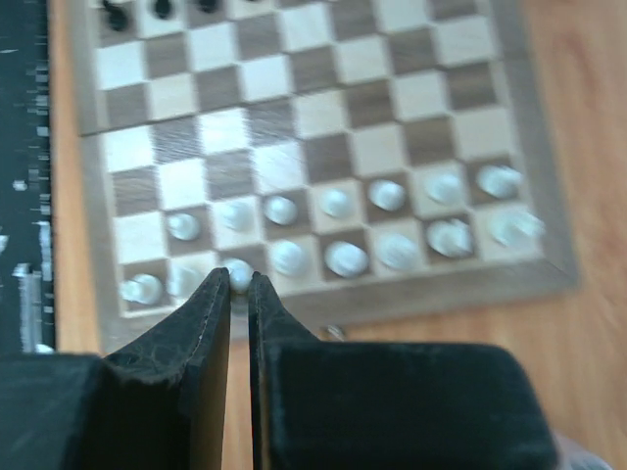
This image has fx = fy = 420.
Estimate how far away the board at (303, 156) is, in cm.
25.7
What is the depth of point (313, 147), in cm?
25.9
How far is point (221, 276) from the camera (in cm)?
14.1
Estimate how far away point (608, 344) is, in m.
0.254
